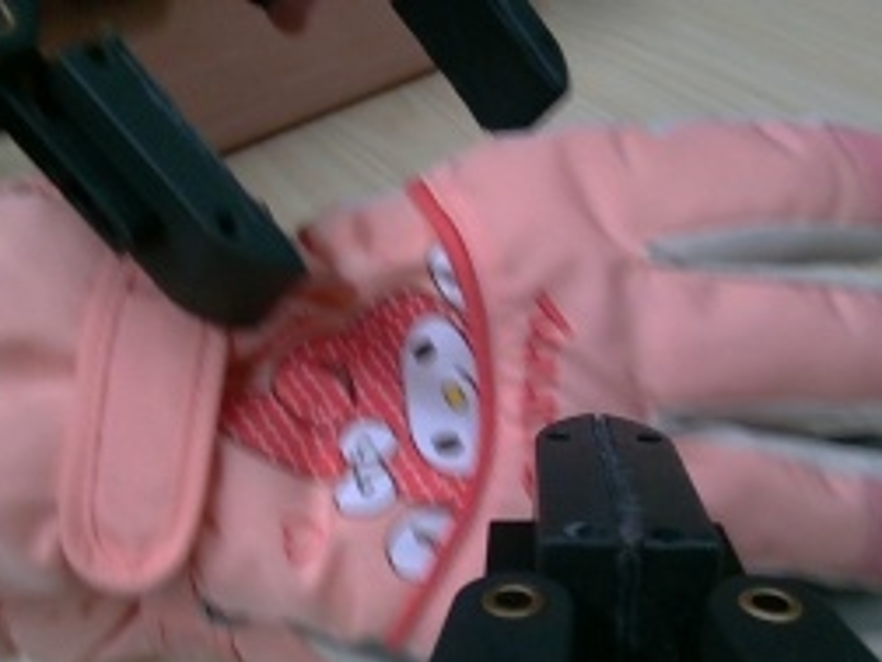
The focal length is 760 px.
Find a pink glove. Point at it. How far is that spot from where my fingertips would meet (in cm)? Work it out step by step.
Where the fingertips would meet: at (580, 464), depth: about 11.2 cm
Pink glove: at (162, 485), depth: about 12.9 cm
Ahead = object depth - fingertip depth = 12.9 - 11.2 = 1.7 cm
Right of the fingertips: about -6.9 cm
Down from the fingertips: about 0.5 cm
Straight-line distance = sqrt(ahead^2 + right^2 + down^2) = sqrt(1.7^2 + (-6.9)^2 + 0.5^2) = 7.1 cm
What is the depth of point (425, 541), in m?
0.125
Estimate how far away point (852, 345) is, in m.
0.138
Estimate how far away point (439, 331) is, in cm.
13.4
